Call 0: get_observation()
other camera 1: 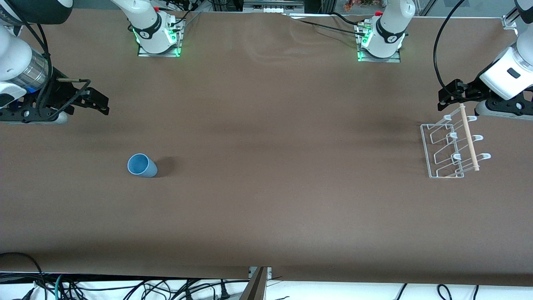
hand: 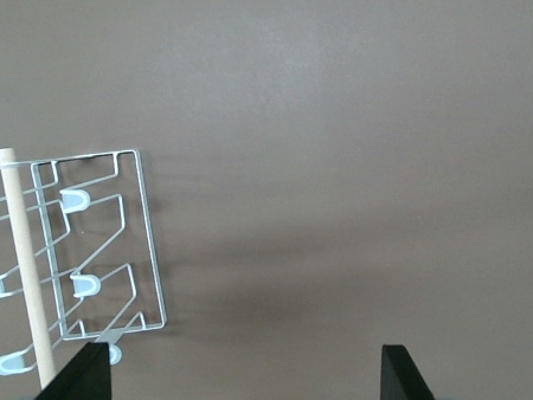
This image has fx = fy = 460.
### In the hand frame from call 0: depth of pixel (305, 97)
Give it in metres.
~0.545 m

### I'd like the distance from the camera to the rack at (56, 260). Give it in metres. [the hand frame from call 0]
~0.584 m

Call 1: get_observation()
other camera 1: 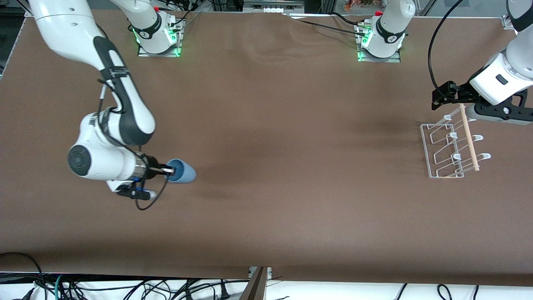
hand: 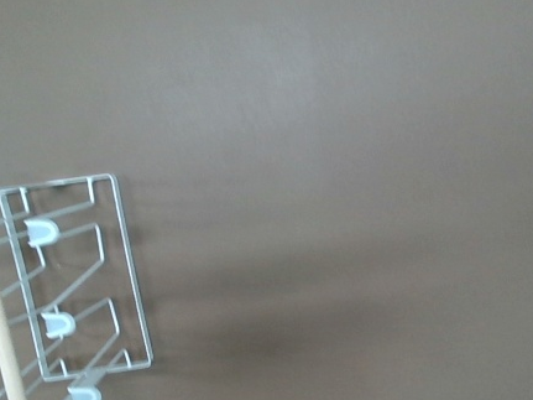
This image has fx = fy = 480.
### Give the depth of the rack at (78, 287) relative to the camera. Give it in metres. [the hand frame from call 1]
~0.554 m

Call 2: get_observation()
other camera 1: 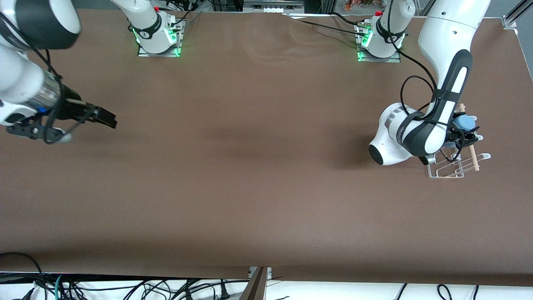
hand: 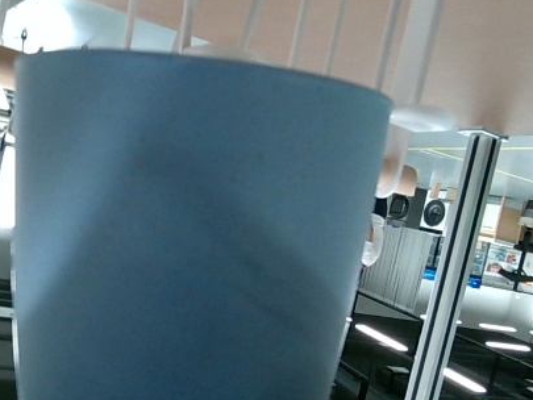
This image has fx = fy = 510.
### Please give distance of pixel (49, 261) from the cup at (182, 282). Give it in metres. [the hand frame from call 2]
~0.027 m

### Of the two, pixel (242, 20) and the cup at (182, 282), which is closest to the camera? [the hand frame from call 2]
the cup at (182, 282)

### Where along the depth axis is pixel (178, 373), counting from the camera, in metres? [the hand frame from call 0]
~0.606 m

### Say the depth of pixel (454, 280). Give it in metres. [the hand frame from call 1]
~0.545 m

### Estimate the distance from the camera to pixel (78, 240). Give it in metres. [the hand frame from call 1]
~0.548 m

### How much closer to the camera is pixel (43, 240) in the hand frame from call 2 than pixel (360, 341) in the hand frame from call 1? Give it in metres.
0.463 m

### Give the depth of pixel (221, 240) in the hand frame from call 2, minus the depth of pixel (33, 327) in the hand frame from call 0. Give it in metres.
-0.328 m

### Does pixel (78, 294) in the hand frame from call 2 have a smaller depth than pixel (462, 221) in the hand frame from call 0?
yes

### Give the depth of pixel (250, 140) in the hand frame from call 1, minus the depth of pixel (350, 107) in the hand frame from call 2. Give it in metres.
0.441 m

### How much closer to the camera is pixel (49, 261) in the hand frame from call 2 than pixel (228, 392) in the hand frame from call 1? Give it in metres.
0.473 m

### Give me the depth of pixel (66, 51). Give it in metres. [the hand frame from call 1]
~0.527 m

